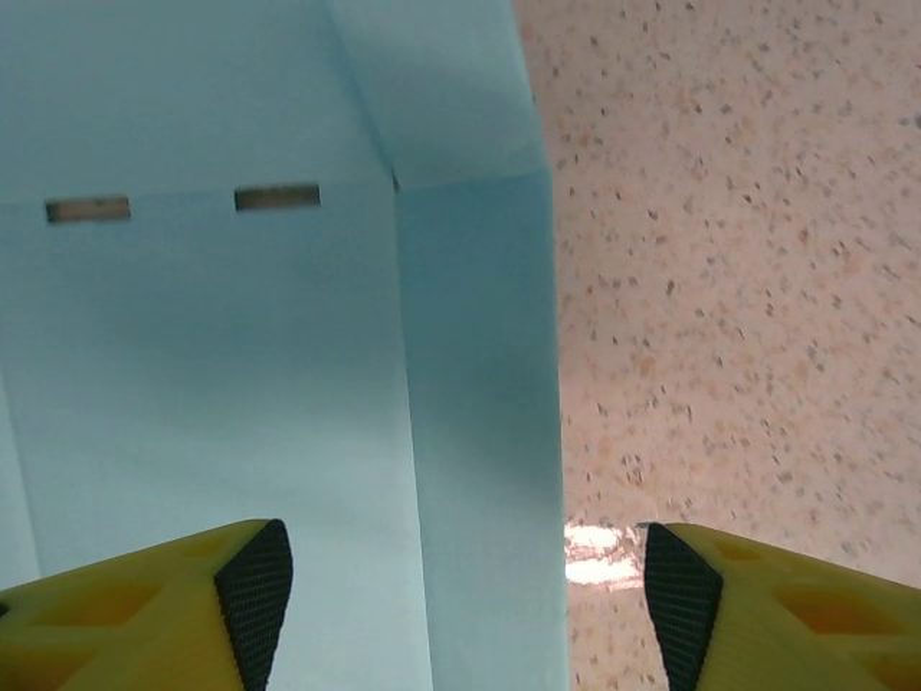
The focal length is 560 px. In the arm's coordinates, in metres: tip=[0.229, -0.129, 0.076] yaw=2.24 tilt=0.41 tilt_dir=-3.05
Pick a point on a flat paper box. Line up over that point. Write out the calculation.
Flat paper box: pixel (218, 360)
Where the gripper would land: (426, 461)
Offset right in the image ≈ -0.049 m
Offset up in the image ≈ 0.026 m
Image right, in the arm's axes = (cos(yaw), sin(yaw)) = (cos(2.24), sin(2.24)) = (-0.620, 0.784)
Image up, in the arm's axes = (-sin(yaw), cos(yaw)) = (-0.784, -0.620)
Move = offset right * image right + offset up * image up = -0.049 * (-0.620, 0.784) + 0.026 * (-0.784, -0.620) = (0.010, -0.055) m
New position = tip + move = (0.229, -0.129) + (0.010, -0.055) = (0.239, -0.184) m
Distance to move = sqrt(0.010^2 + (-0.055)^2) = 0.056 m
Lined up already (within 0.02 m)? 0.056 >= 0.02, so no
